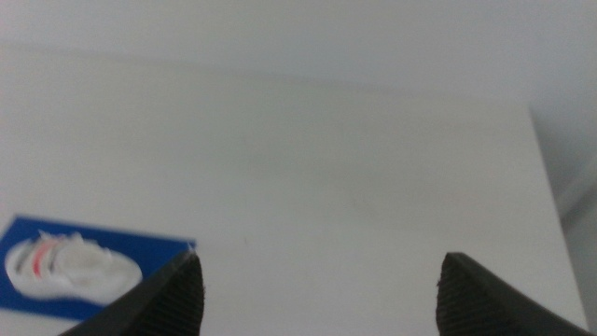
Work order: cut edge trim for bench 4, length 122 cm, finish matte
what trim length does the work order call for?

122 cm

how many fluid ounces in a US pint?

16 fl oz

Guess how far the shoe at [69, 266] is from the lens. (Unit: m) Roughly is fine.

Roughly 0.37 metres.

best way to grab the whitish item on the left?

gently, across its narrow sides

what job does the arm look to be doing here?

It seems to be picking up or placing a small shoe-like item on a blue patch.

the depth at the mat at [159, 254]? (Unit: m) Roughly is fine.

Roughly 0.43 metres.

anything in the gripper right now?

no, nothing

